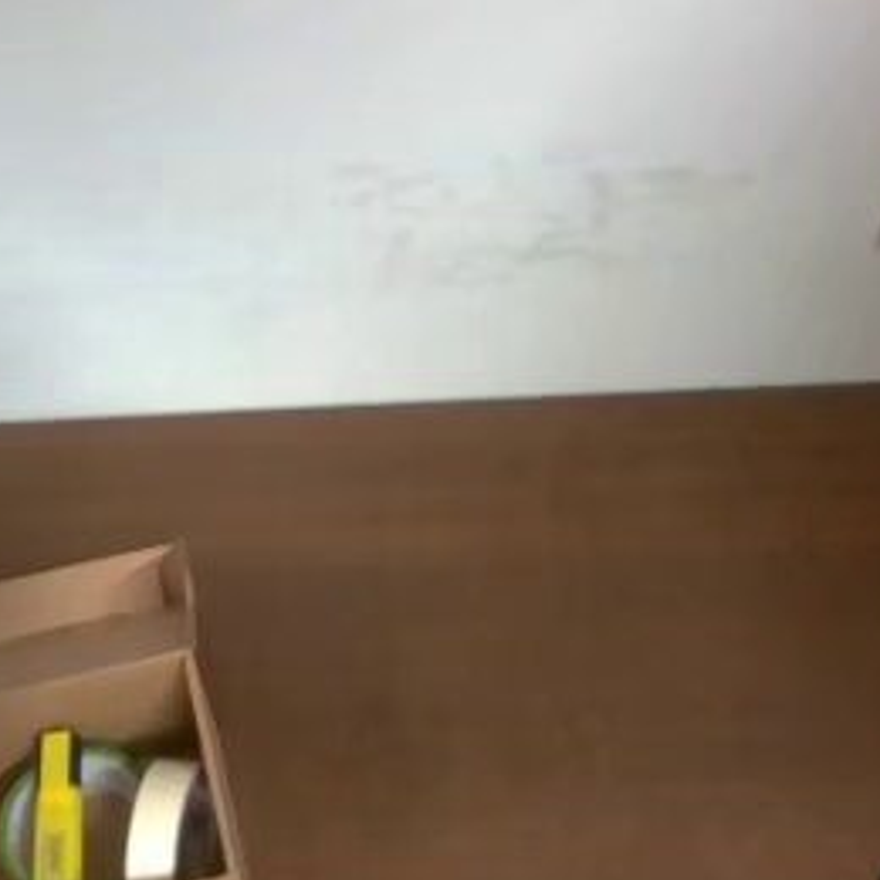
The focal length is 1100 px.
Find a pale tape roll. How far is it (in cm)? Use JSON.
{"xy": [170, 854], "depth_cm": 55.5}
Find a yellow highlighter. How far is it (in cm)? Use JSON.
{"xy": [59, 817], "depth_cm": 58.6}
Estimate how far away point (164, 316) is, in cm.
78.6
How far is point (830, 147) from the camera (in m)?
0.672
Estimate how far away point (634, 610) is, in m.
0.720
